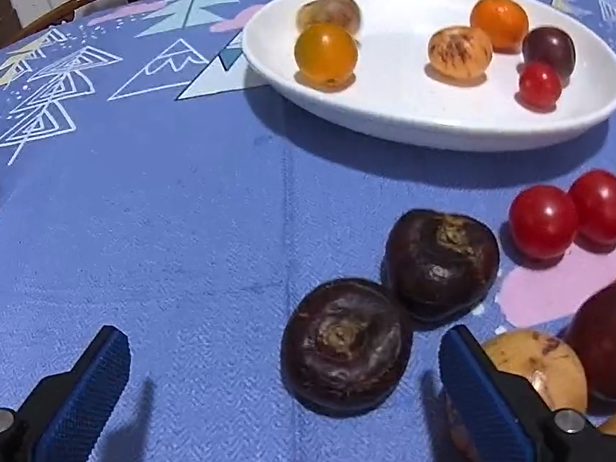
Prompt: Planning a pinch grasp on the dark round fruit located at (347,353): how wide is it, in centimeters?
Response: 3.9 cm

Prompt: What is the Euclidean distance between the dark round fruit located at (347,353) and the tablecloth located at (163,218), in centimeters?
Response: 11.8 cm

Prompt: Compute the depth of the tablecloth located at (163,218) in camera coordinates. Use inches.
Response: 8.0 in

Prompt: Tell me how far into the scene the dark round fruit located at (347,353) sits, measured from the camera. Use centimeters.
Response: 12.4 cm

